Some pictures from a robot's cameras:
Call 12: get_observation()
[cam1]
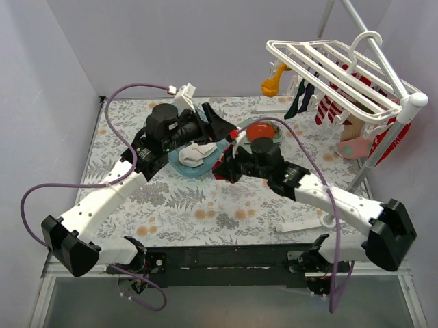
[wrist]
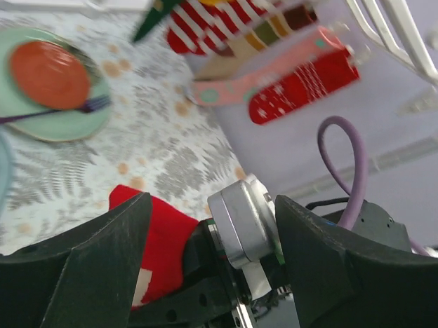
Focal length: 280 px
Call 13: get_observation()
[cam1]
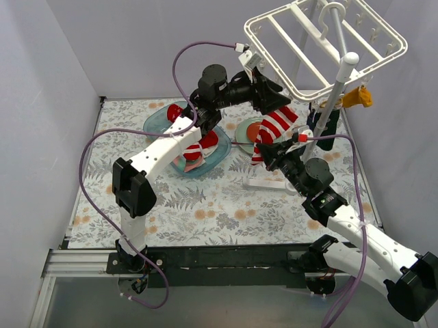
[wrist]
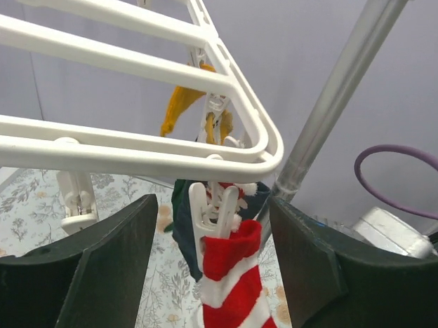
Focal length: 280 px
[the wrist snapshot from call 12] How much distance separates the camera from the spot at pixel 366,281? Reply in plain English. The spot at pixel 366,281 has a depth from the camera of 0.061 meters.
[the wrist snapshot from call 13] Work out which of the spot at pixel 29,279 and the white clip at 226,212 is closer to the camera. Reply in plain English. Of the two, the spot at pixel 29,279 and the white clip at 226,212, the one nearest the camera is the spot at pixel 29,279.
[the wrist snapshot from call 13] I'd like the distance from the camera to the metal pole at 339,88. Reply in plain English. Seen from the camera, the metal pole at 339,88 lies at a depth of 0.188 meters.
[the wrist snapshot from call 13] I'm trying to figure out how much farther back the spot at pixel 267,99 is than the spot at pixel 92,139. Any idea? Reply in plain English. The spot at pixel 267,99 is farther from the camera than the spot at pixel 92,139 by 0.429 meters.
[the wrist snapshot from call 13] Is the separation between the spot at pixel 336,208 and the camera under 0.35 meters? No
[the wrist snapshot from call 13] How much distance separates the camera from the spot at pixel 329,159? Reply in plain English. By my estimate, the spot at pixel 329,159 is 0.621 meters from the camera.
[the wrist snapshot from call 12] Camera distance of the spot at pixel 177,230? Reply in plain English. Relative to the camera, the spot at pixel 177,230 sits at a depth of 0.189 meters.
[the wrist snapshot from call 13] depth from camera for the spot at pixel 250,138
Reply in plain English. By my estimate, the spot at pixel 250,138 is 0.187 meters from the camera.
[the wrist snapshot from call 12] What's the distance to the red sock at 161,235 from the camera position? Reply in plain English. Seen from the camera, the red sock at 161,235 lies at a depth of 0.188 meters.
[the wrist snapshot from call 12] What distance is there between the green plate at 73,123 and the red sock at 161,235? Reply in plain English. Measured point to point, the green plate at 73,123 and the red sock at 161,235 are 0.347 meters apart.
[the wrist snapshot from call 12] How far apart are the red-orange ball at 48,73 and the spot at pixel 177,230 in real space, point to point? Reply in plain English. Taking depth into account, the red-orange ball at 48,73 and the spot at pixel 177,230 are 0.397 meters apart.
